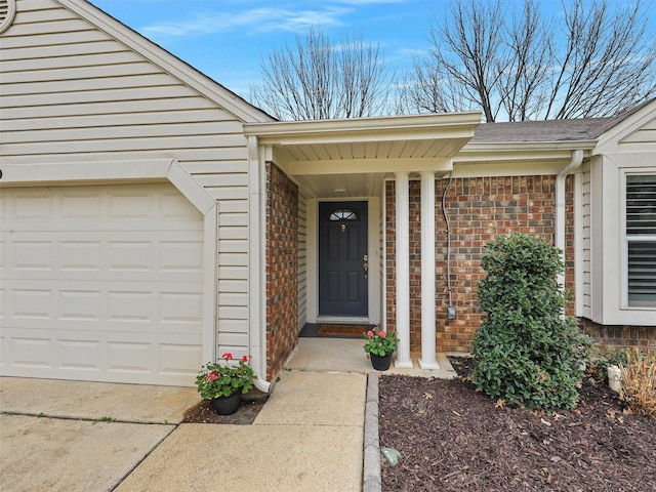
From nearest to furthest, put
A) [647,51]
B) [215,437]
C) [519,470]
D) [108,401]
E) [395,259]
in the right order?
1. [519,470]
2. [215,437]
3. [108,401]
4. [395,259]
5. [647,51]

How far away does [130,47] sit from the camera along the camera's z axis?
3168mm

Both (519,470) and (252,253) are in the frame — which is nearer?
(519,470)

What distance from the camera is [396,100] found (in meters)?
10.9

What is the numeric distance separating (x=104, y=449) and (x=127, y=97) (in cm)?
305

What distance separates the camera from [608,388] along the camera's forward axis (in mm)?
3164

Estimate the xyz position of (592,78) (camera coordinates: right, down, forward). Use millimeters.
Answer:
(8172, -5169, 10125)

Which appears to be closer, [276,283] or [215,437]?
[215,437]

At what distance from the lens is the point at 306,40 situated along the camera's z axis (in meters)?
10.1

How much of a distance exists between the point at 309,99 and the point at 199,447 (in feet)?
34.2

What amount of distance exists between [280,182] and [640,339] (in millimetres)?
4414

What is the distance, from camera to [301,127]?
9.71ft

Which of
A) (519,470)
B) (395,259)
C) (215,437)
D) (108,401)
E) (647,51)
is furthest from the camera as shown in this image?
(647,51)

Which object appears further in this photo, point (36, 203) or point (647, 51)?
point (647, 51)

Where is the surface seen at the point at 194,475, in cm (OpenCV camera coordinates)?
(-83, 142, 204)

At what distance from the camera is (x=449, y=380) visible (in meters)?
3.34

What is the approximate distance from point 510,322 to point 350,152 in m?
2.18

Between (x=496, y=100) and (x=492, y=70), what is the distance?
3.18 ft

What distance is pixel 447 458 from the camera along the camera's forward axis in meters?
2.15

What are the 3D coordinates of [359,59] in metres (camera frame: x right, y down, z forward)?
(0.97, -5.80, 10.23)

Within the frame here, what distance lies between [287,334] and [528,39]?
1194cm

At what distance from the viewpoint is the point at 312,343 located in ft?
14.9

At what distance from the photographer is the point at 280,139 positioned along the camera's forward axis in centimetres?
304
